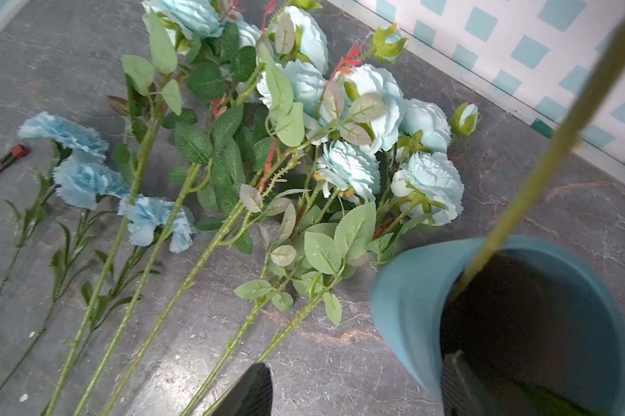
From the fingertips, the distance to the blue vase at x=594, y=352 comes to 9.6 cm.
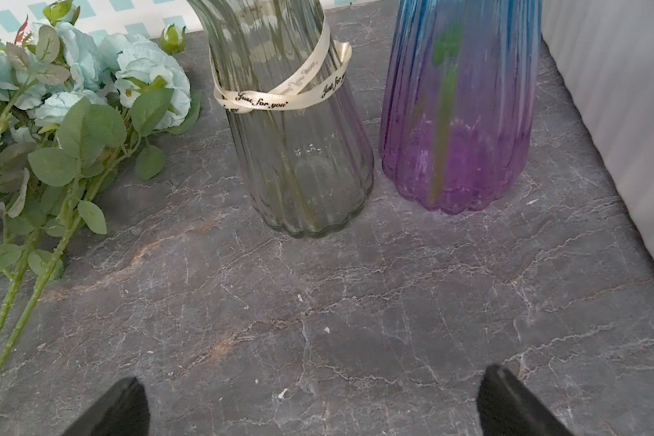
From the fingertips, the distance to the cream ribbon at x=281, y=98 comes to 15.2 cm.
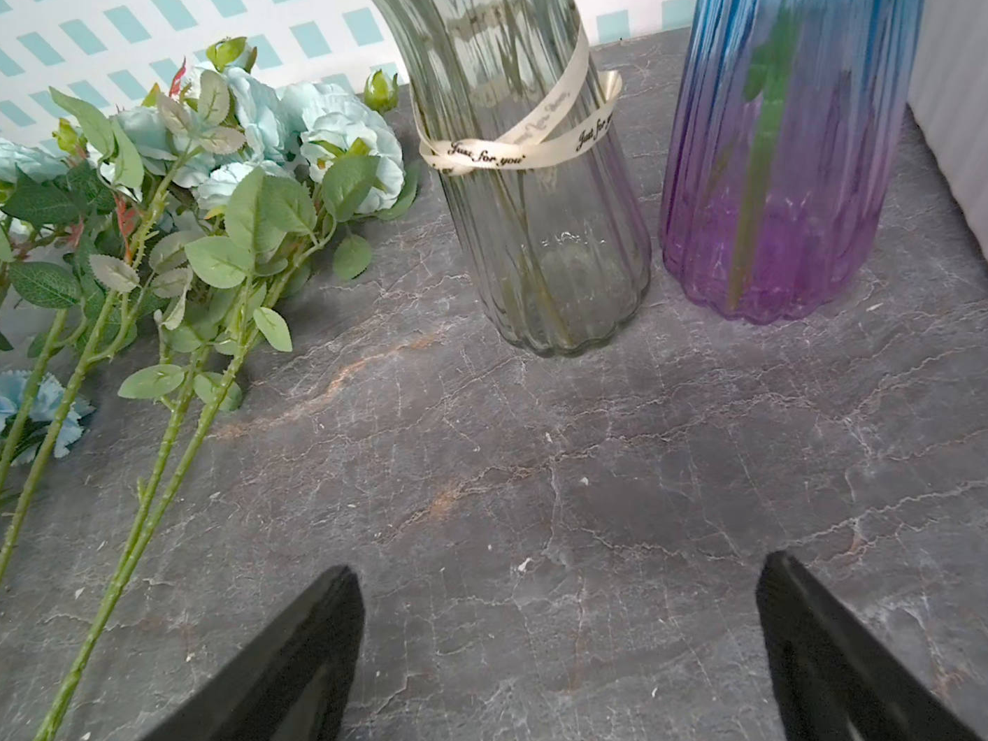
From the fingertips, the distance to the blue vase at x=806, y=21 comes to 17.7 cm.
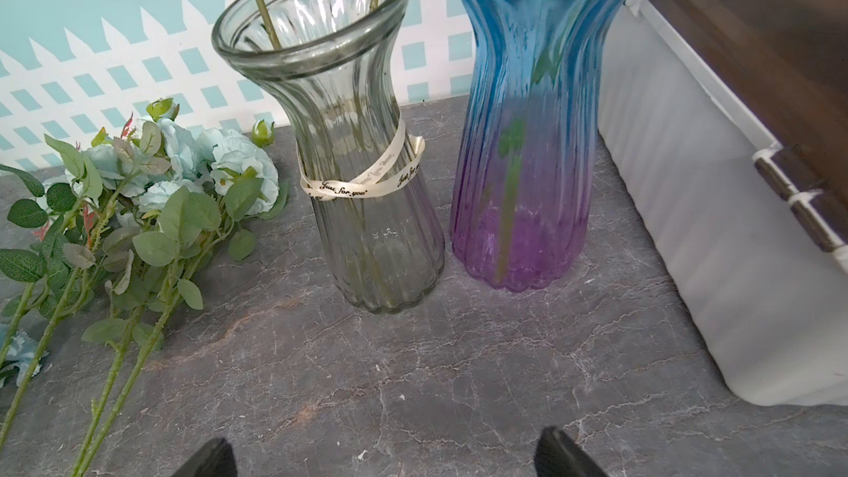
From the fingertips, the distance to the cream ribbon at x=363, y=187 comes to 15.1 cm.
